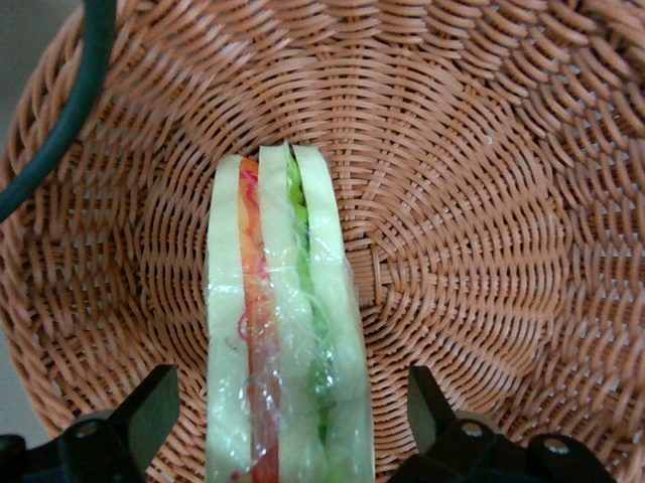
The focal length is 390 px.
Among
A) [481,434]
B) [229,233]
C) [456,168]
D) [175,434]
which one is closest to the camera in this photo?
[481,434]

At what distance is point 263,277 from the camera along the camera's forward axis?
5.32 inches

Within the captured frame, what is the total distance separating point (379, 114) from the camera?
180 millimetres

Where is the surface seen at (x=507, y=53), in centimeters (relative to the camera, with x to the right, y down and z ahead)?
(7.6, -8.1, 16.2)

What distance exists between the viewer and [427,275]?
0.623 feet

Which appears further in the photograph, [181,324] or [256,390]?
[181,324]

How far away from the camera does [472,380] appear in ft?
0.659

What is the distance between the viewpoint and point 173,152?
0.190 meters

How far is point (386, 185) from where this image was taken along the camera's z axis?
0.186 meters

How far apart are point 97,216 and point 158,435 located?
106 mm

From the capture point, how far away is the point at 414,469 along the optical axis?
8.4cm

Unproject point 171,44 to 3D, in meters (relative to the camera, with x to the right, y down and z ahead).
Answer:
(-0.063, -0.083, 0.159)

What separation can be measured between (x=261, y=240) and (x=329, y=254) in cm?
2.5

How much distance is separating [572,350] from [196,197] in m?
0.198

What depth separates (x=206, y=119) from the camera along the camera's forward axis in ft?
0.615

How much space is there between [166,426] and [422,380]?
92 millimetres

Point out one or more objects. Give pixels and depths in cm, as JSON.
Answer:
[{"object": "sandwich", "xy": [287, 332], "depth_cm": 12.4}]

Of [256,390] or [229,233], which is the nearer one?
[256,390]
